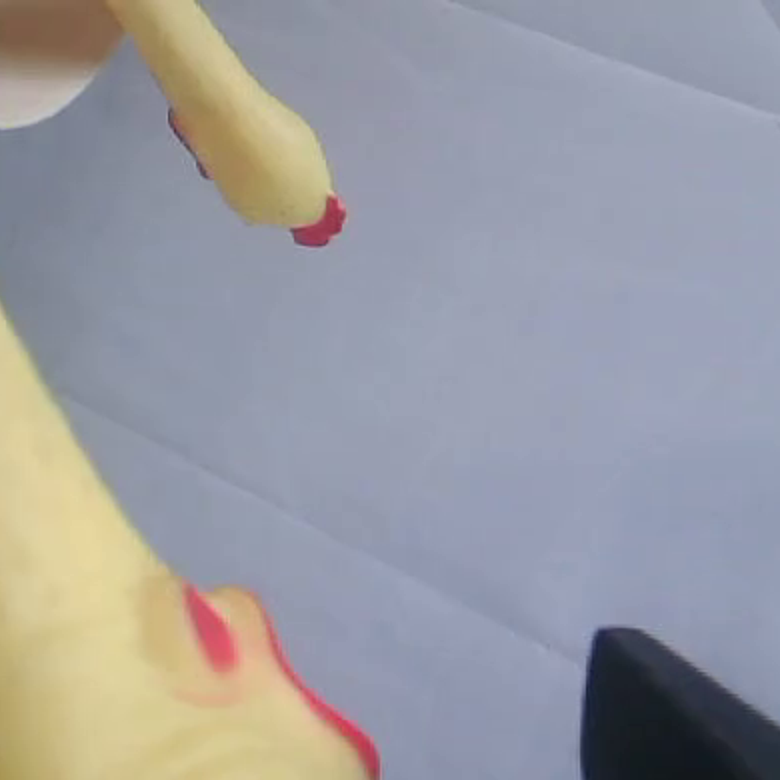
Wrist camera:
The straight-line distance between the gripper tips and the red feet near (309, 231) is 26.7 cm.
